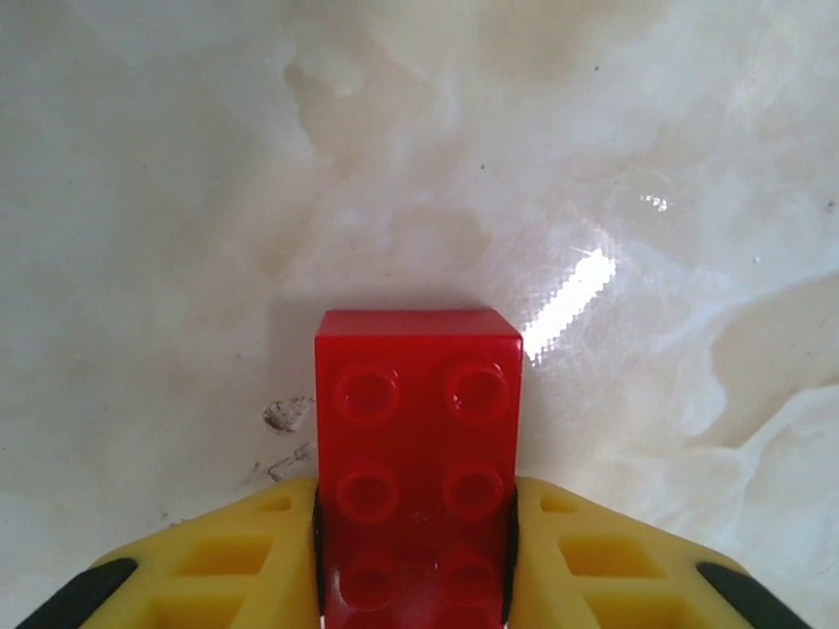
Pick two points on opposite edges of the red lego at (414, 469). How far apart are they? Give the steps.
Real size ~ 3.0 cm
Endpoints: (320, 469), (514, 469)
Size in pixels = 514 - 320 = 194 px
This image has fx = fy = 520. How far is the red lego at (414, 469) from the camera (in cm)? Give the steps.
Distance from the camera = focal length * real size / size in pixels = 520 * 3.0 / 194 = 8.0 cm
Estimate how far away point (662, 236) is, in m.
0.095
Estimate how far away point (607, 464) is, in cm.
10.5
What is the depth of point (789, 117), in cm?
9.2
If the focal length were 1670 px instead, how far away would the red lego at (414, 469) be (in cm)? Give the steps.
Distance from the camera = focal length * real size / size in pixels = 1670 * 3.0 / 194 = 25.8 cm
